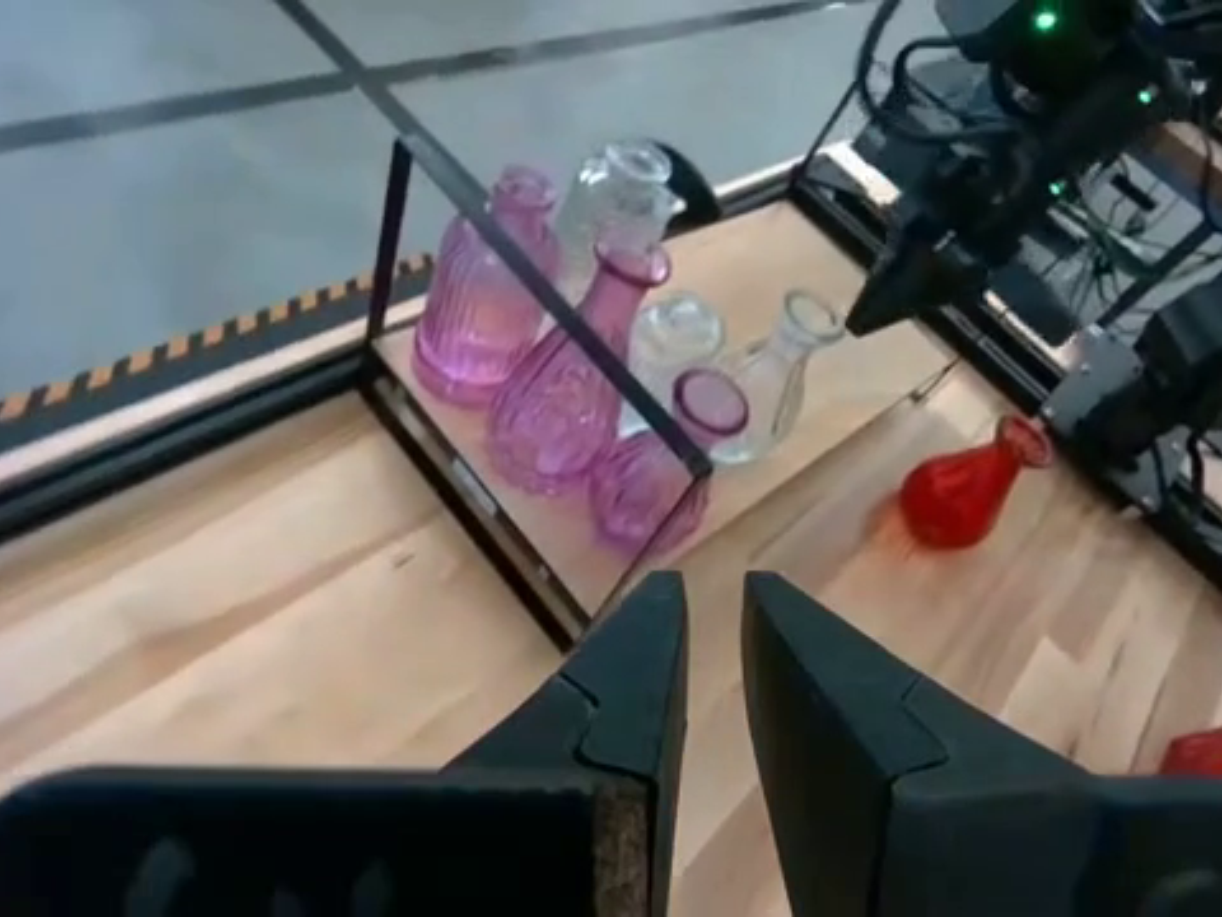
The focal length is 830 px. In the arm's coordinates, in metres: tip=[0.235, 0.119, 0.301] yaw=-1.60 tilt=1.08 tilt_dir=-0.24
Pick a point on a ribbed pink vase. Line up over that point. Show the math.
Ribbed pink vase: at (479, 319)
Where the gripper would land: below the picture
Offset right in the picture ≈ -0.026 m
Offset up in the picture ≈ 0.265 m
Picture right, in the arm's axes = (cos(yaw), sin(yaw)) = (cos(-1.60), sin(-1.60)) = (-0.029, -1.000)
Picture up, in the arm's axes = (-sin(yaw), cos(yaw)) = (1.000, -0.029)
Move = offset right × picture right + offset up × picture up = -0.026 × (-0.029, -1.000) + 0.265 × (1.000, -0.029) = (0.266, 0.018) m
New position = tip + move = (0.235, 0.119) + (0.266, 0.018) = (0.501, 0.137) m
Length of the move = √(0.266² + 0.018²) = 0.267 m
Lined up before moving (within 0.02 m)? 0.267 ≥ 0.02, so no
